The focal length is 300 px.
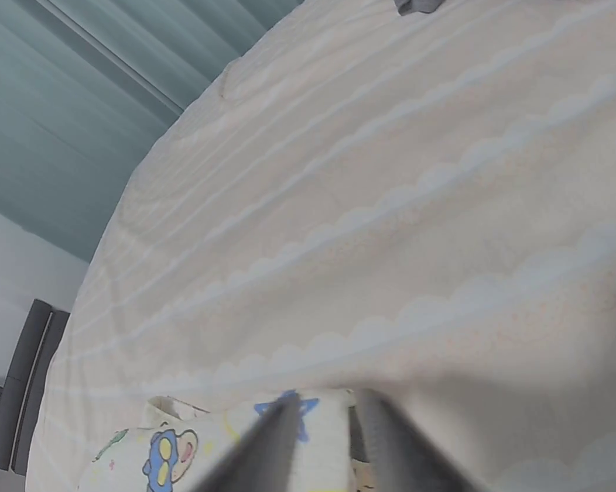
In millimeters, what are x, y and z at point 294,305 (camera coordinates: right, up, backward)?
(-9, -38, -192)

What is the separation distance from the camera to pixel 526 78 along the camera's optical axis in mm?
148

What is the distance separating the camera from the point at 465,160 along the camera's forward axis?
0.155 m

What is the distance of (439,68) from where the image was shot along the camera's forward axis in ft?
0.688

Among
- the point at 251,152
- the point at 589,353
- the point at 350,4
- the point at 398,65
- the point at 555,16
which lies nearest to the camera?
the point at 589,353

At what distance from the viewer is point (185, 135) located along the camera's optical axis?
800mm

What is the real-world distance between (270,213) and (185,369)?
15.4 cm

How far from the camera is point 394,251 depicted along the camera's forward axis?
160mm

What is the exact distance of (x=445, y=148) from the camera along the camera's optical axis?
16.9 cm

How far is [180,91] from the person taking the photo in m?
1.343

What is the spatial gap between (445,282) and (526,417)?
0.223 ft

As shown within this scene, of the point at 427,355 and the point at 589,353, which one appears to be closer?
the point at 589,353

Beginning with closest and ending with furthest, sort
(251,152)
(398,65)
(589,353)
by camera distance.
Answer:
1. (589,353)
2. (398,65)
3. (251,152)

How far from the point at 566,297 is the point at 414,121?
0.153 m

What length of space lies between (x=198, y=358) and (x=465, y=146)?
9.82 inches

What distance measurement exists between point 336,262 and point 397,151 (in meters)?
0.086

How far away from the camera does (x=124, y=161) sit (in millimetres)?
1571

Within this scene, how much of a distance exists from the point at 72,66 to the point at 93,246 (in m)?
1.379

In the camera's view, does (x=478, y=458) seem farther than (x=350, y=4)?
No

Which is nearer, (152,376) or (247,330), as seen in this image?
(247,330)

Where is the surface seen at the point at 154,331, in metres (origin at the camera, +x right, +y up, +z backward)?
(-0.172, -0.096, -0.314)

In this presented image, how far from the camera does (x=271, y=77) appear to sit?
495mm

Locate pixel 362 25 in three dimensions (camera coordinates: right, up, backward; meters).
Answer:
(0.075, 0.312, -0.364)
